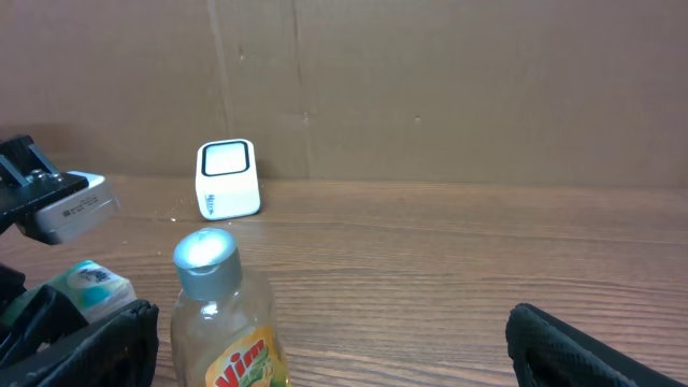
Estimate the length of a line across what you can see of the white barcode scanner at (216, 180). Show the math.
Actual size: about 8.6 cm
Endpoints: (196, 183), (255, 175)
Size in pixels = sqrt((255 - 196)^2 + (183 - 175)^2) = 60 px
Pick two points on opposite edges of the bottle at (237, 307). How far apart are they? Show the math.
Actual size: about 5.1 cm
Endpoints: (175, 307), (272, 307)
Size in pixels = 272 - 175 = 97 px
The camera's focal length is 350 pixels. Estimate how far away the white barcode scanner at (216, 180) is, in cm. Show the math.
Distance = focal length * actual size / size in pixels = 350 * 8.6 / 60 = 50.2 cm
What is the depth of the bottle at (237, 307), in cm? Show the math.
Distance = focal length * actual size / size in pixels = 350 * 5.1 / 97 = 18.4 cm
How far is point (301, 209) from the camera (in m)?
0.55
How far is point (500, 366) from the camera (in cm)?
28.5
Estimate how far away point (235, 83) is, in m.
0.60
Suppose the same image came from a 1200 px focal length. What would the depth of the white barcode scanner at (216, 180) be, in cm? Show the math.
Distance = focal length * actual size / size in pixels = 1200 * 8.6 / 60 = 172.0 cm
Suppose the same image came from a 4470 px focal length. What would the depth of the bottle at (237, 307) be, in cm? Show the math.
Distance = focal length * actual size / size in pixels = 4470 * 5.1 / 97 = 235.0 cm
